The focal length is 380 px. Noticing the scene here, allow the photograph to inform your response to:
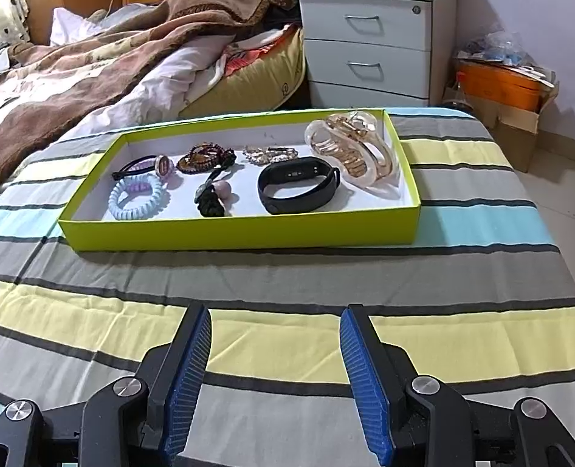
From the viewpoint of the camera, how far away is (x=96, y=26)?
141.6cm

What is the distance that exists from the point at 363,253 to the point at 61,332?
0.22m

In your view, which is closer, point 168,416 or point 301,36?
point 168,416

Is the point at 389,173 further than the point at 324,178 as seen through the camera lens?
No

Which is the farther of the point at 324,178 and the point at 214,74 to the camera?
the point at 214,74

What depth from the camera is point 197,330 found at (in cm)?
10.3

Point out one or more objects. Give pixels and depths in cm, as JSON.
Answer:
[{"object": "tray", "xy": [239, 233], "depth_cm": 25.1}]

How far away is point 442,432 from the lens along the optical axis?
63mm

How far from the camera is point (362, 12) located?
854 mm

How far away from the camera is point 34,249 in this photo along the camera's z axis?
28.6cm

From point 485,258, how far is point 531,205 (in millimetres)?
84

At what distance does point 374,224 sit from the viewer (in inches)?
9.45

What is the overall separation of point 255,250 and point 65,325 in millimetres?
148

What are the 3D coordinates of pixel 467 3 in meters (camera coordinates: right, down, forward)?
(0.641, -0.797, 1.019)

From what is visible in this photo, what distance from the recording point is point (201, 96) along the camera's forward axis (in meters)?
0.84

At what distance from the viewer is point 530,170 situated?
1.08 metres

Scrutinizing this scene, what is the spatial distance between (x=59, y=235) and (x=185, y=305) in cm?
16.4

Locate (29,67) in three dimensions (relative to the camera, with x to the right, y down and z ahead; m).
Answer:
(-1.156, -0.741, 1.266)
